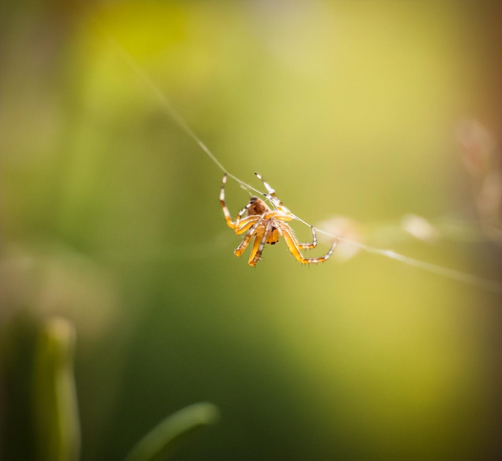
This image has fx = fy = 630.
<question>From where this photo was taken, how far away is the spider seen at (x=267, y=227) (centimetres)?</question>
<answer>7.7 centimetres</answer>
